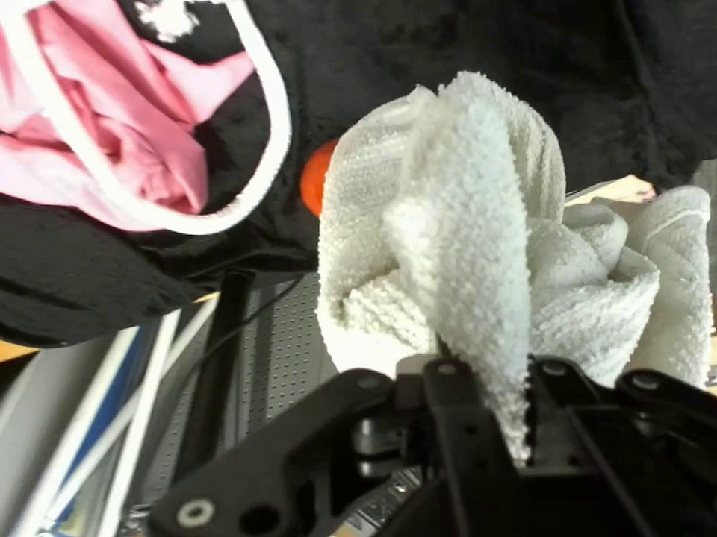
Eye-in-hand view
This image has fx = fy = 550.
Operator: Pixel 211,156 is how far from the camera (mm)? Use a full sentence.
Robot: Pixel 211,156 appears at a camera distance of 442 millimeters.
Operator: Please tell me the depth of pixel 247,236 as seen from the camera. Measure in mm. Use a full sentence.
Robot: In camera coordinates, pixel 247,236 has a depth of 506 millimeters.
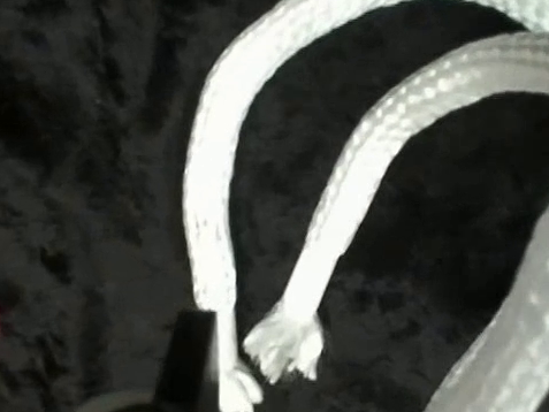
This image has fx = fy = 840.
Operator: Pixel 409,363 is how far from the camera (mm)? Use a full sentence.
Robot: Pixel 409,363 appears at a camera distance of 276 millimeters.
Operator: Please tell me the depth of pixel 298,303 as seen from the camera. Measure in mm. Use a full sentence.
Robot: In camera coordinates, pixel 298,303 has a depth of 258 millimeters.
